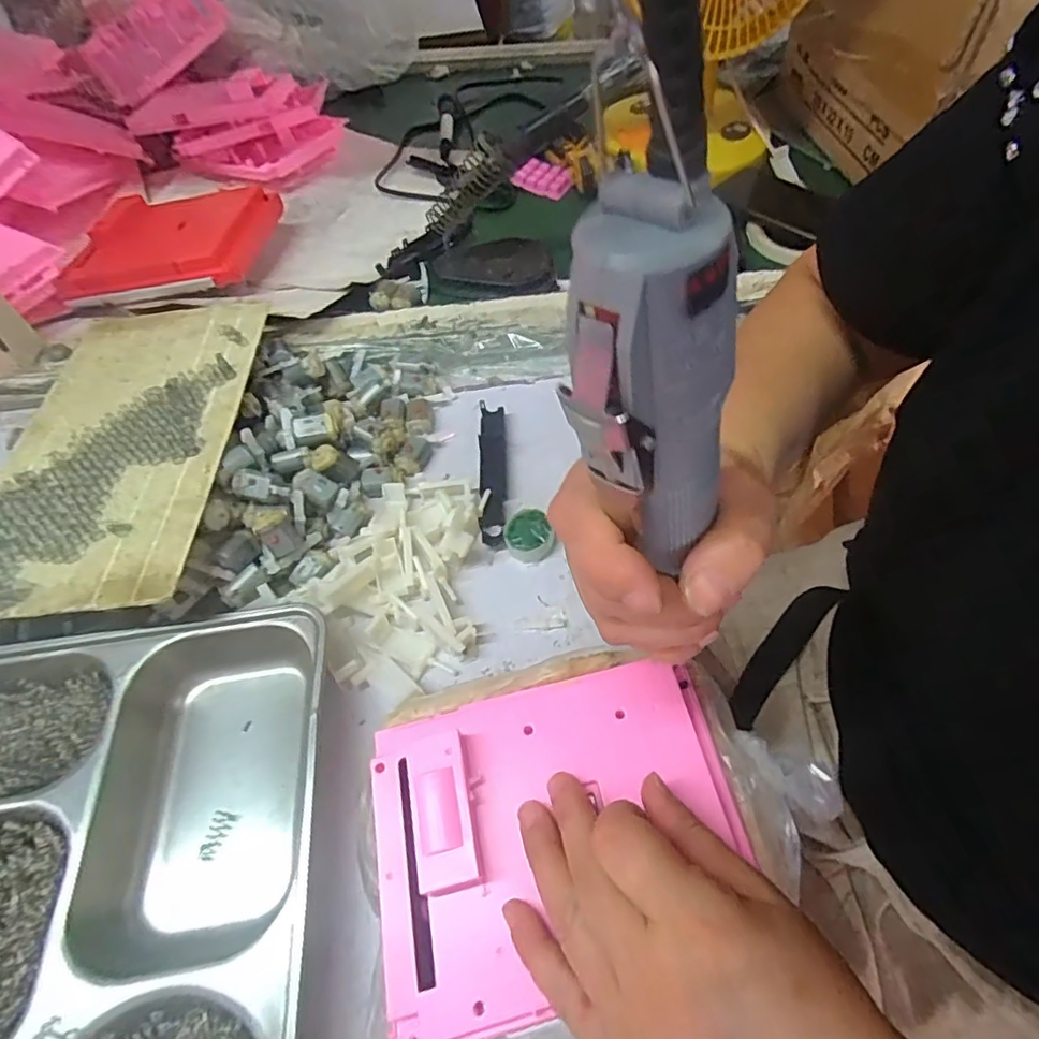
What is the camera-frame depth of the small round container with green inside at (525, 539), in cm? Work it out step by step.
Opposite edges: (529, 508), (529, 563)
Real size across the view ≈ 3.7 cm
Apparent size = 563 − 508 = 55 px
Focal length ≈ 610 px
Distance from the camera = focal length × real size / apparent size = 610 × 3.7 / 55 = 41.0 cm
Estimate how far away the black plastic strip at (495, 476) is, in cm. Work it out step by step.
Opposite edges: (493, 410), (492, 548)
Real size across the view ≈ 10.0 cm
Apparent size = √((493 − 492)² + (548 − 410)²) = 138 px
Distance from the camera = focal length × real size / apparent size = 610 × 10.0 / 138 = 44.2 cm
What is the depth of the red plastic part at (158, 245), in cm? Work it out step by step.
Opposite edges: (71, 262), (270, 239)
Real size across the view ≈ 17.6 cm
Apparent size = √((270 − 71)² + (262 − 239)²) = 200 px
Distance from the camera = focal length × real size / apparent size = 610 × 17.6 / 200 = 53.7 cm
